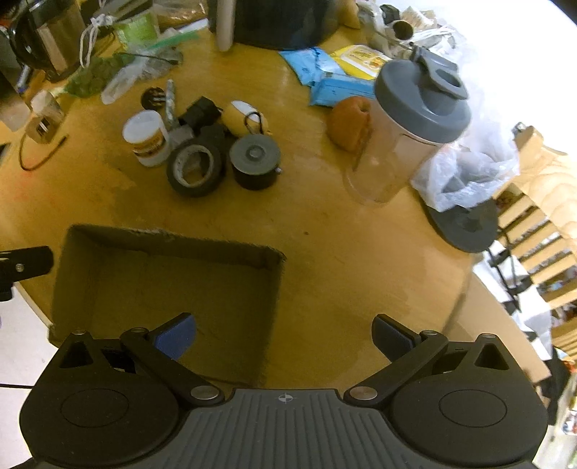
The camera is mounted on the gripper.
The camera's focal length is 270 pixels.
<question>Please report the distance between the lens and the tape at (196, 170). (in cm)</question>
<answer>roughly 32.7 cm</answer>
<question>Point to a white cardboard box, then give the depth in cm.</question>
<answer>not visible</answer>
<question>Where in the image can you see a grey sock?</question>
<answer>no grey sock in view</answer>
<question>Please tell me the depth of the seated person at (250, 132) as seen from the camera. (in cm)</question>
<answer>not found</answer>
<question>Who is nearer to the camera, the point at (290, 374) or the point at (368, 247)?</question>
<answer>the point at (290, 374)</answer>
